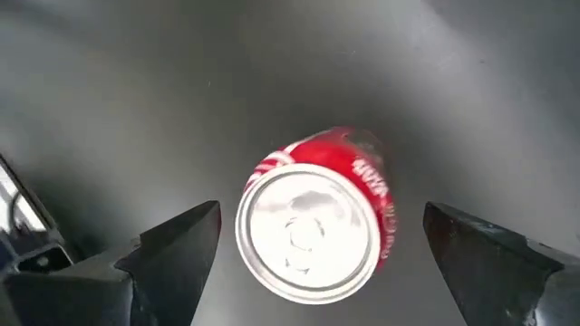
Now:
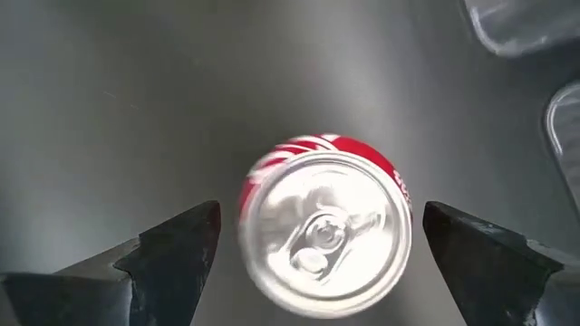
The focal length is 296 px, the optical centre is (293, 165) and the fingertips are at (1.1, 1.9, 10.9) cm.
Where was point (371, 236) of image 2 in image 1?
[345, 237]
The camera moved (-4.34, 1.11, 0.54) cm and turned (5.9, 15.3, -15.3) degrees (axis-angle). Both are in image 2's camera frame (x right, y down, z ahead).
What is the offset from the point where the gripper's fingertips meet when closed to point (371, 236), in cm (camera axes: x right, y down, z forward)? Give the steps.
Same point in image 1: (345, 237)
Lens distortion: small
Corrected for the turn = (345, 237) rotated by (-5.9, -15.3, 15.3) degrees = (241, 271)
Parallax in x = 241 − 371 = -130 px
Pixels from centre = 241 − 293 = -52 px
Depth = (focal length × move right − pixels from centre × move ahead) ÷ parallax = (296 × (-4.34) − (-52) × 0.54) ÷ (-130) = (-1284.64 − (-28.08)) ÷ (-130) = -1256.56 ÷ (-130) = 9.7 cm
Right of the camera = (x − centre x) × depth ÷ focal length = (371 − 293) × 9.7 ÷ 296 = 2.6 cm
Down from the camera = (y − centre y) × depth ÷ focal length = (236 − 165) × 9.7 ÷ 296 = 2.3 cm
Offset = (right, down, depth) − fingertips = (2.6, 2.3, 9.7) − (1.1, 1.9, 10.9) = (1.5, 0.4, -1.2) cm
Between the fingers? yes
